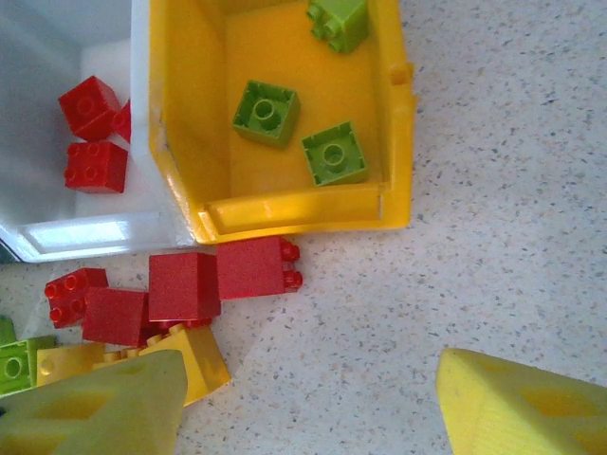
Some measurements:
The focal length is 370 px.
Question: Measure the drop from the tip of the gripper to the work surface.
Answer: 0.133 m

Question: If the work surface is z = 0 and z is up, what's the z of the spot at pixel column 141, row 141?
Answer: 0.078 m

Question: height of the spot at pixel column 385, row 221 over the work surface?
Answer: 0.033 m

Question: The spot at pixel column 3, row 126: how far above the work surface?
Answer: 0.058 m

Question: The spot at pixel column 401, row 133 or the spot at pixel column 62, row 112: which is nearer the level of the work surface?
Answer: The spot at pixel column 62, row 112

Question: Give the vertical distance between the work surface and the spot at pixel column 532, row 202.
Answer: 0.000 m

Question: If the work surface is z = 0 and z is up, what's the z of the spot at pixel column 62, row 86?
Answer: 0.017 m

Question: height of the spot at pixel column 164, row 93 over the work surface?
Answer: 0.078 m

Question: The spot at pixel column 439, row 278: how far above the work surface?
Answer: 0.000 m

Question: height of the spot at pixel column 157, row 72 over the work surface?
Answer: 0.078 m

